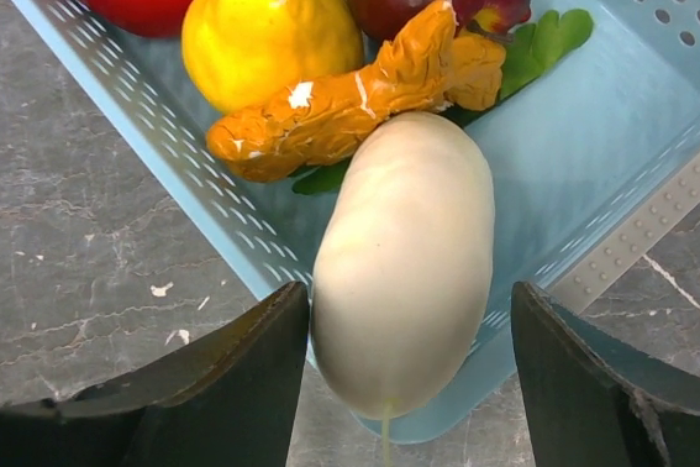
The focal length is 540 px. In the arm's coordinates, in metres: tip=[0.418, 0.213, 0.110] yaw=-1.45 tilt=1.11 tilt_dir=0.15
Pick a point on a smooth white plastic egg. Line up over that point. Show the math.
Smooth white plastic egg: at (403, 248)
Spot straight below the gripper: (408, 291)
Error right in the picture ≈ -0.001 m
Error up in the picture ≈ 0.009 m
Picture right, in the arm's axes = (cos(yaw), sin(yaw)) = (cos(-1.45), sin(-1.45)) = (0.121, -0.993)
Picture up, in the arm's axes = (-sin(yaw), cos(yaw)) = (0.993, 0.121)
Move = error right × picture right + error up × picture up = -0.001 × (0.121, -0.993) + 0.009 × (0.993, 0.121) = (0.009, 0.002) m
Goal = tip + move = (0.418, 0.213) + (0.009, 0.002) = (0.427, 0.215) m
Length of the move = √(0.009² + 0.002²) = 0.009 m
Already lined up (within 0.02 m)? 0.009 < 0.02, so yes
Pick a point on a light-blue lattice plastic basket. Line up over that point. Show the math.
Light-blue lattice plastic basket: at (698, 33)
Spot straight below the gripper: (408, 291)
Error right in the picture ≈ 0.116 m
Error up in the picture ≈ 0.112 m
Picture right, in the arm's axes = (cos(yaw), sin(yaw)) = (cos(-1.45), sin(-1.45)) = (0.121, -0.993)
Picture up, in the arm's axes = (-sin(yaw), cos(yaw)) = (0.993, 0.121)
Move = error right × picture right + error up × picture up = 0.116 × (0.121, -0.993) + 0.112 × (0.993, 0.121) = (0.125, -0.102) m
Goal = tip + move = (0.418, 0.213) + (0.125, -0.102) = (0.543, 0.111) m
Length of the move = √(0.125² + (-0.102)²) = 0.161 m
Already lined up (within 0.02 m)? 0.161 ≥ 0.02, so no
